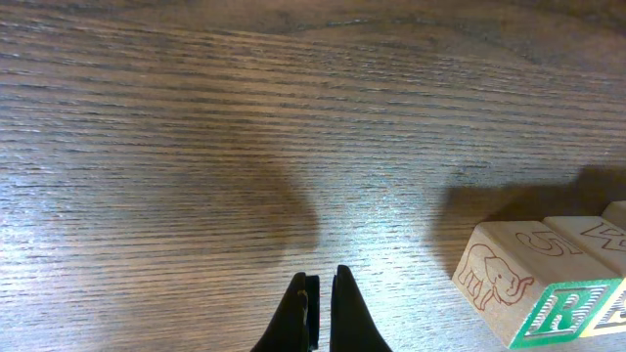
Is it the spot at (430, 160) or the spot at (312, 18) that's farther from the camera?
The spot at (430, 160)

The spot at (312, 18) to the spot at (333, 238), how far, in millimeters? No need to be exact.
About 65mm

Which of the spot at (174, 84) and the spot at (333, 238) is at the greater distance from the camera?
The spot at (333, 238)

Give the depth of the spot at (368, 28) relative to the camera. I need it in millimeters. No need to be exact.
About 76mm

depth of the spot at (576, 167)
I need it in millimeters. No need to be exact.
About 115mm

Compute the depth of the spot at (477, 248) in camera coordinates. I need it in millimeters. No need to be exact.
About 114mm

what is distance between the spot at (477, 248) and the spot at (430, 160)
I need it in millimeters. No need to be exact.
About 41mm

Compute the norm of the vector from the spot at (576, 167) to the spot at (174, 84). I need it in millimeters. No need to be exact.
About 136mm

